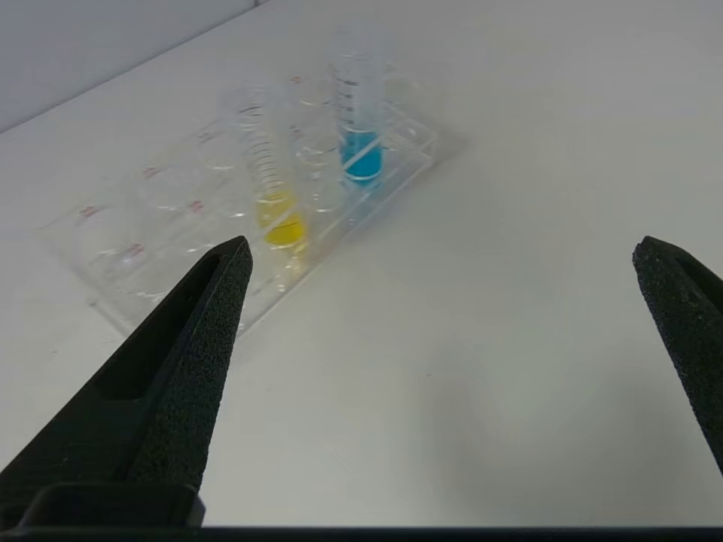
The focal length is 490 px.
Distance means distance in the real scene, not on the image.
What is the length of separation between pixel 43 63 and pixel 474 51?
0.366 meters

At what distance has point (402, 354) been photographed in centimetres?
29.6

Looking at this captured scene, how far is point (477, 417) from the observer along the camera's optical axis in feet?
0.902

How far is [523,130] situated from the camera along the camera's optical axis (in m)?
0.411

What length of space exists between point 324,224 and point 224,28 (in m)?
0.258

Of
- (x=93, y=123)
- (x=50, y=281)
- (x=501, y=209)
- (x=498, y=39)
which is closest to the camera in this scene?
(x=50, y=281)

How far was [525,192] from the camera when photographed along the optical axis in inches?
14.60

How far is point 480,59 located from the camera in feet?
1.525

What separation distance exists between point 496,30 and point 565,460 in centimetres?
42.6

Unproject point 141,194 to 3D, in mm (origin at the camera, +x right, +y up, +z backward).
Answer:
(-154, 54, -357)

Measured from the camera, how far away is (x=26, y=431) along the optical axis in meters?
0.268

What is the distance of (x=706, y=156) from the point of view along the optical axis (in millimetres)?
401

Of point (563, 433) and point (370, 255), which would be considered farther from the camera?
point (370, 255)

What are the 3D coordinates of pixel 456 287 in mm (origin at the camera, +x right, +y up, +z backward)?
(64, -11, -322)

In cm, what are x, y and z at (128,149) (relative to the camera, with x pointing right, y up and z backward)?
(-17.4, 9.2, -38.0)

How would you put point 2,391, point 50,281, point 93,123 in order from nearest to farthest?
point 2,391
point 50,281
point 93,123

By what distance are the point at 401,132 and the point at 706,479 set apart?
12.48 inches

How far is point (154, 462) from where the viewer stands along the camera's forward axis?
0.238ft

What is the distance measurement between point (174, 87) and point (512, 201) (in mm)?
297

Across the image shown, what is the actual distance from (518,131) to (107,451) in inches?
16.10

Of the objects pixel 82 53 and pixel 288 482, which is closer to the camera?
pixel 288 482

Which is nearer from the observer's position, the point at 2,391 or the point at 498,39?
the point at 2,391

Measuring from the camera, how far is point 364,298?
31.7 centimetres
